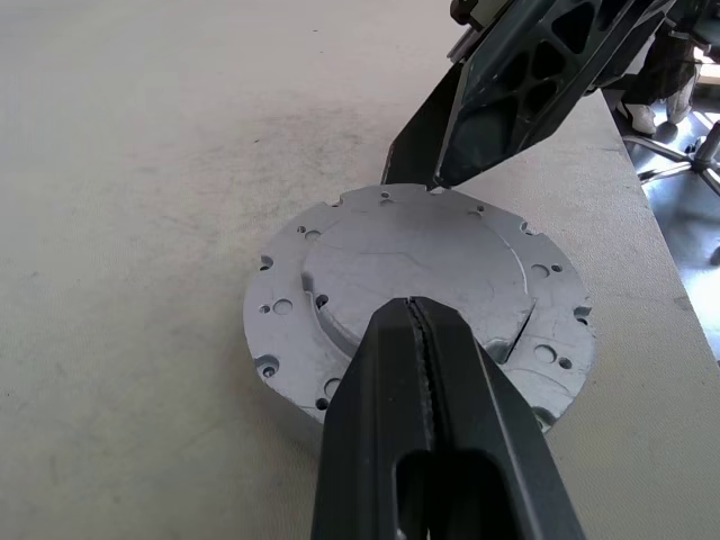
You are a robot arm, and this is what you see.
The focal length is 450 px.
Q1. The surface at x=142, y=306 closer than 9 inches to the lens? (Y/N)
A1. Y

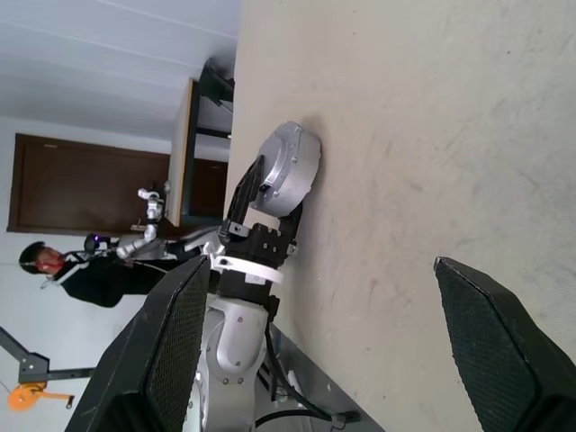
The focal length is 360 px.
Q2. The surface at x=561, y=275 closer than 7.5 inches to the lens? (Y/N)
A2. Y

